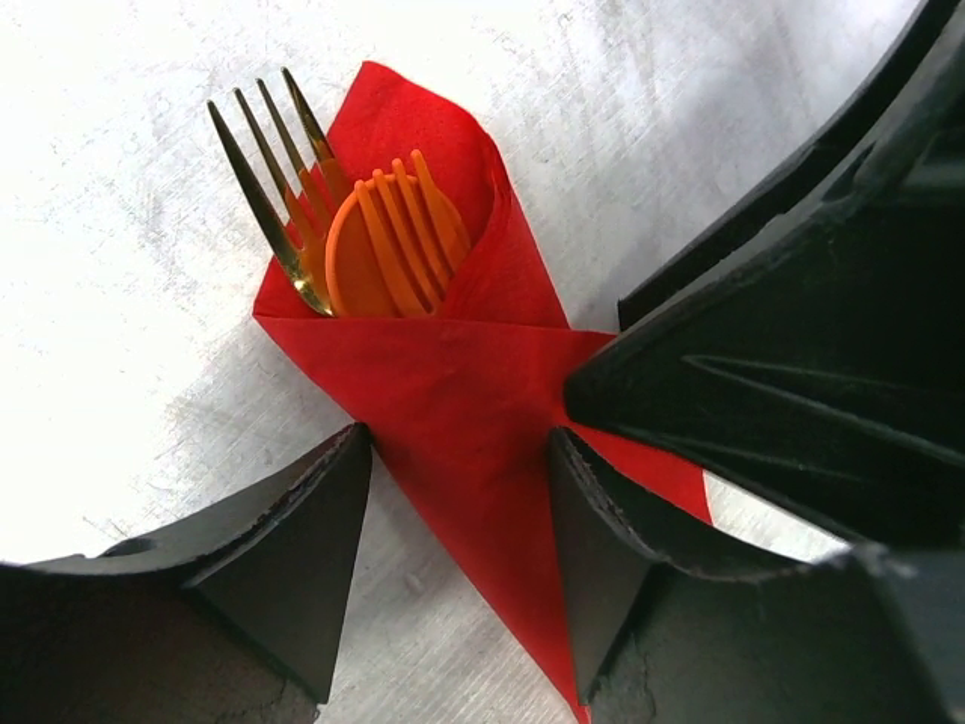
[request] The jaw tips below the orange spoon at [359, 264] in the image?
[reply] yes
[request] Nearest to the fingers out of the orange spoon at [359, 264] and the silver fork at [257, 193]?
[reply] the orange spoon
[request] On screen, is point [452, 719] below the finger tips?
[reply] yes
